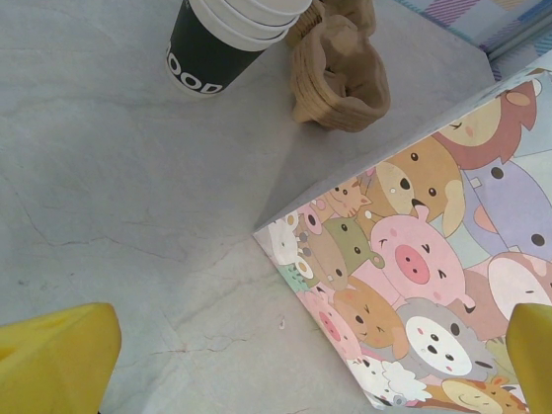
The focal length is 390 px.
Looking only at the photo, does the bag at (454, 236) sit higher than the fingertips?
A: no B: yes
B
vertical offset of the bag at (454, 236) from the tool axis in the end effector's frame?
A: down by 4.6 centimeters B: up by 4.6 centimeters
A
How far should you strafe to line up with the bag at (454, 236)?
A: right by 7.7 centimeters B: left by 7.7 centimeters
A
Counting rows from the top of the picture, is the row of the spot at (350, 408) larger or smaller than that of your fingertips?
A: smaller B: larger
B
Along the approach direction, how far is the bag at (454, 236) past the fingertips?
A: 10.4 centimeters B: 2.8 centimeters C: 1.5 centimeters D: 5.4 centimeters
A
